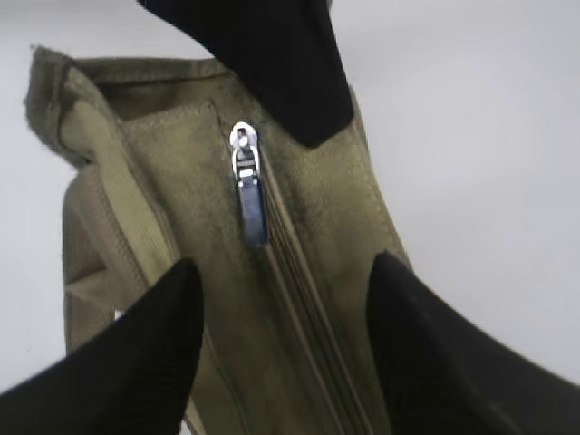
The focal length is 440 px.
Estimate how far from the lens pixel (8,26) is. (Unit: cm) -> 33.6 centimetres
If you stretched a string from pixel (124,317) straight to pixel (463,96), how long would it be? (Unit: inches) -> 13.8 inches
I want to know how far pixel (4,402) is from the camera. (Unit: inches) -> 2.5 inches
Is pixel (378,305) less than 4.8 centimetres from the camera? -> nope
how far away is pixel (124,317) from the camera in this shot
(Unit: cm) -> 8.8 centimetres
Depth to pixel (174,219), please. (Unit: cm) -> 13.8 centimetres
